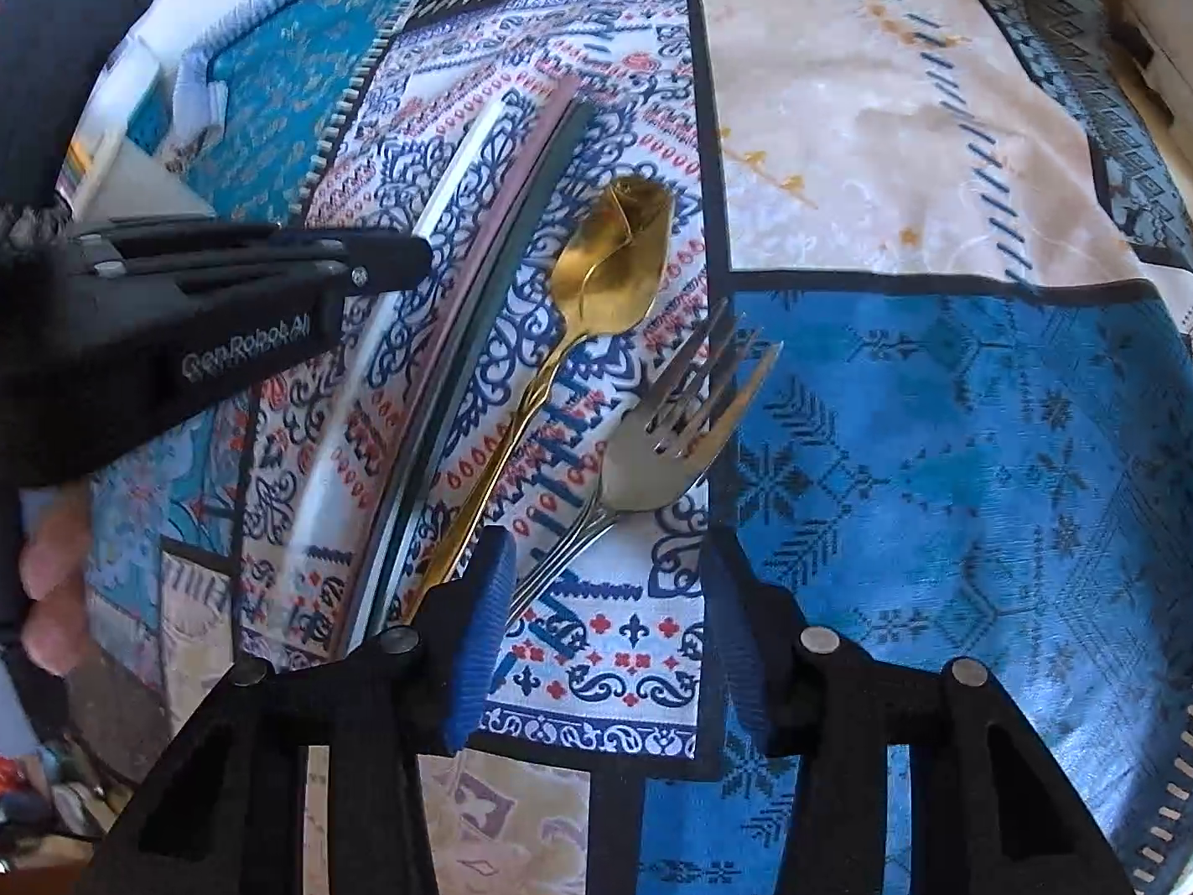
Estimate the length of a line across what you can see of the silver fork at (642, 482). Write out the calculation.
Real size ≈ 2.2 cm
Endpoints: (604, 452), (669, 504)
Size in the image = √((669 - 604)² + (504 - 452)²) = 83 px
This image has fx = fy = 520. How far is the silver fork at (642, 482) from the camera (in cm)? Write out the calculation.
Distance = focal length · real size / size in the image = 520 · 2.2 / 83 = 13.8 cm
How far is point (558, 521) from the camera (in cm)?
13.5
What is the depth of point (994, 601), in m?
0.103
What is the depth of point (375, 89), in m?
0.210
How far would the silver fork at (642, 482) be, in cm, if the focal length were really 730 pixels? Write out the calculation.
Distance = focal length · real size / size in the image = 730 · 2.2 / 83 = 19.3 cm
